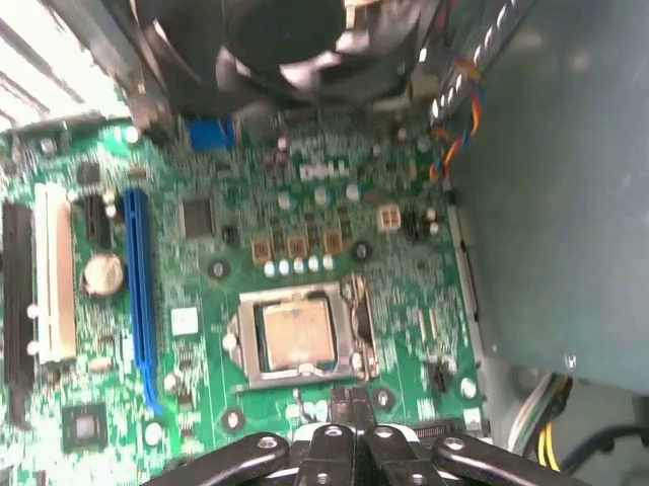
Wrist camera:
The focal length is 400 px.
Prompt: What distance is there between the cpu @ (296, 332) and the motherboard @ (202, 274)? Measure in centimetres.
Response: Estimated: 5.8 cm.

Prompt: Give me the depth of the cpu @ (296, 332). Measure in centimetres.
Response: Maybe 19.9 cm.

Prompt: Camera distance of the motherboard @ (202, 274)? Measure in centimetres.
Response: I'd say 20.8 cm.

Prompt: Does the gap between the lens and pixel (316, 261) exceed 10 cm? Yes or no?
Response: Yes.

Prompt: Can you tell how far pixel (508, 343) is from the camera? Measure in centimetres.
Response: It's about 18.5 cm away.

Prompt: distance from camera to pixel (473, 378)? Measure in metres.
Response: It's roughly 0.203 m from the lens.

